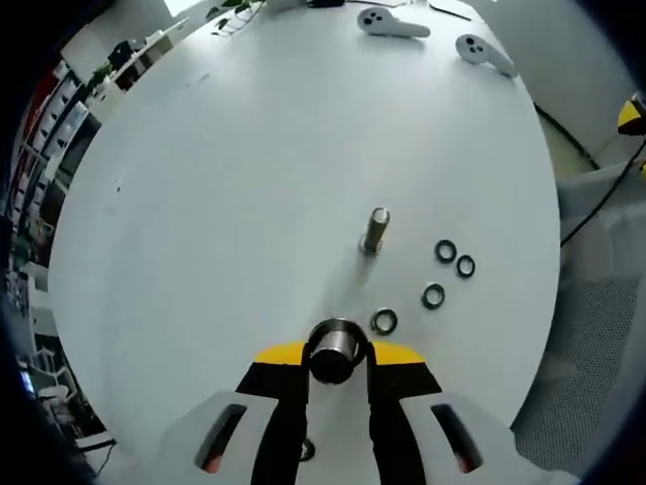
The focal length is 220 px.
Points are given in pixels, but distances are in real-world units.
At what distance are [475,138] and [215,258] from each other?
0.288m

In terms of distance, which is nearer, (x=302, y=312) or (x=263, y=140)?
(x=302, y=312)

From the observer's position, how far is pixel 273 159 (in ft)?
0.630

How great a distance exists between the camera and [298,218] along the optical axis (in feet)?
0.568

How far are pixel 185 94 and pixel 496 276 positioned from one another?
0.505m

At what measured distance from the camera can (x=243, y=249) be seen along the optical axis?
17.2 centimetres

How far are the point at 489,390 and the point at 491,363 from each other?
0.028m

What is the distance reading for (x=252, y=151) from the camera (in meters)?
0.198

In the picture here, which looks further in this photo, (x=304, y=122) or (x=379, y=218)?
(x=304, y=122)

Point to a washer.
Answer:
(336, 333)

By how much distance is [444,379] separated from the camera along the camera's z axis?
12.6 cm

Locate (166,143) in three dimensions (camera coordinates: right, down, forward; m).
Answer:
(-0.225, -0.142, 0.230)

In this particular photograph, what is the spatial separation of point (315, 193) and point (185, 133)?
217 mm

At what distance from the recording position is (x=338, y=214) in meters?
0.170

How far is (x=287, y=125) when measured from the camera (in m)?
0.202

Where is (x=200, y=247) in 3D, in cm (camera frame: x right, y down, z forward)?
(-11.3, 0.4, 17.9)

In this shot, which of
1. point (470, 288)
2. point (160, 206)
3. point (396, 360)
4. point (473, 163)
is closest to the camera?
point (396, 360)

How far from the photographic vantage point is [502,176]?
16.1 centimetres
